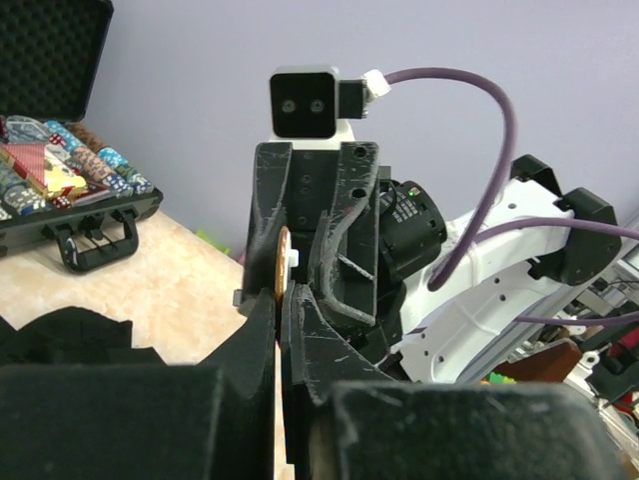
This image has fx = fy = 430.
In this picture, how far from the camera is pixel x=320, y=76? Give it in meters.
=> 0.260m
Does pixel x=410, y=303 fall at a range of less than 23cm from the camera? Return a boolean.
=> False
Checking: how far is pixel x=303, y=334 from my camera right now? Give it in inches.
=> 3.9in
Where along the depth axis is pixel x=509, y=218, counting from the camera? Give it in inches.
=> 15.7in
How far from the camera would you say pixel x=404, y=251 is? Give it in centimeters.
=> 31.9cm
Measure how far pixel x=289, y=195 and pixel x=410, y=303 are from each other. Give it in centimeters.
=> 17.3cm
